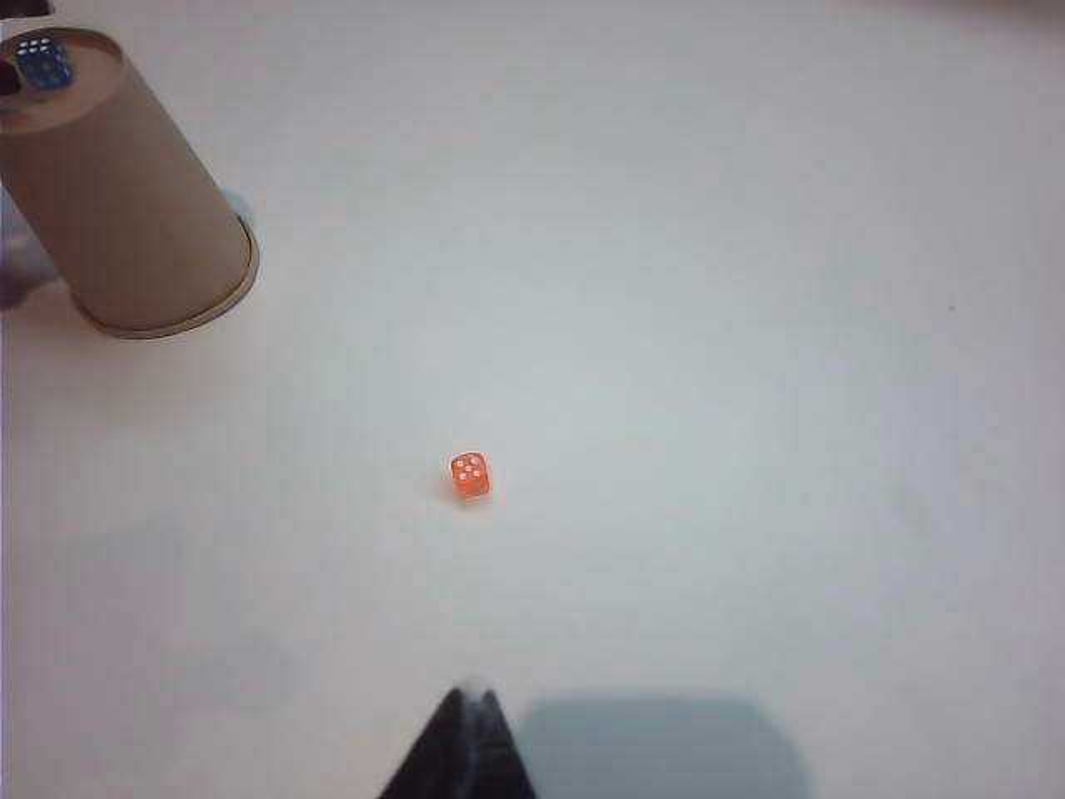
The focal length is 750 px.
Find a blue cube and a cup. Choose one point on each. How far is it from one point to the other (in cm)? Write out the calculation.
Blue cube: pixel (45, 64), depth ≈ 23.8 cm
Cup: pixel (135, 200), depth ≈ 26.2 cm
Offset in the image plane ≈ 4.1 cm
Depth offset = 26.2 − 23.8 = 2.4 cm
Distance = √(offset in the image plane² + depth offset²) = √(4.1² + 2.4²) = 4.8 cm
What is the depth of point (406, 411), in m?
0.29
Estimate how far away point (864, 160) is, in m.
0.35
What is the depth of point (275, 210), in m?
0.34
